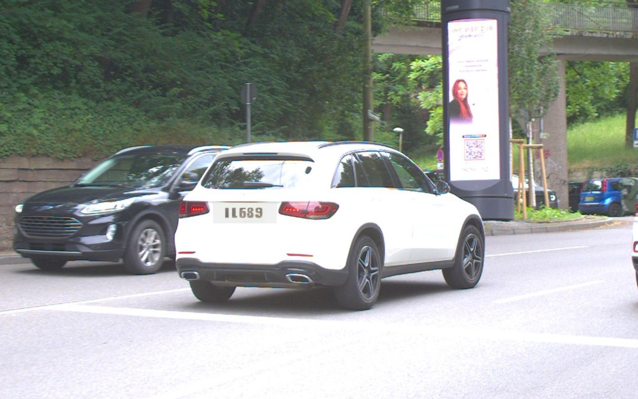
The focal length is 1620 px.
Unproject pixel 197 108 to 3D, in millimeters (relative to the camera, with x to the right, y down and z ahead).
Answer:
(-2326, -1730, 30898)

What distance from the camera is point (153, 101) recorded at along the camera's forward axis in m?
29.9

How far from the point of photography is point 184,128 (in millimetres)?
29553

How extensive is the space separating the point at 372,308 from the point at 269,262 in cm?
165

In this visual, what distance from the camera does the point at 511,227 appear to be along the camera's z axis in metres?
31.8

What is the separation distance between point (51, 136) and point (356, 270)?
1265cm

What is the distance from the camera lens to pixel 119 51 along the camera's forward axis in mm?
29536

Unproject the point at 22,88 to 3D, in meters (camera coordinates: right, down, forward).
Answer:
(-5.07, -1.89, 27.68)

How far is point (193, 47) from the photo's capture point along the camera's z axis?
31.2 m

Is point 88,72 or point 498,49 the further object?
point 498,49

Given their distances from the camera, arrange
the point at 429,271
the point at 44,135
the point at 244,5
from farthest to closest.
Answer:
1. the point at 244,5
2. the point at 44,135
3. the point at 429,271

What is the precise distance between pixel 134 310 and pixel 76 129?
41.1ft

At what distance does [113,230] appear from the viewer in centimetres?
2028

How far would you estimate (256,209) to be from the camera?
15.0 m

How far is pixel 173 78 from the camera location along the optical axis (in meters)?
30.6

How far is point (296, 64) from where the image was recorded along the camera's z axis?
38.1 metres

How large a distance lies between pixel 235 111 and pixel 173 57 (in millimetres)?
1973

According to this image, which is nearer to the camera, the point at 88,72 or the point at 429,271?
the point at 429,271

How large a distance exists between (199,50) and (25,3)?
4521 millimetres

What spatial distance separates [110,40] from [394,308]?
14549 millimetres

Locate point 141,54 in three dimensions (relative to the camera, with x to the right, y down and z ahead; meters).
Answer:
(-3.27, -2.66, 29.84)

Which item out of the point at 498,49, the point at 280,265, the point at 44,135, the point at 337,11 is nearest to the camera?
the point at 280,265

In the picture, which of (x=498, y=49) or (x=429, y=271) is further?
(x=498, y=49)
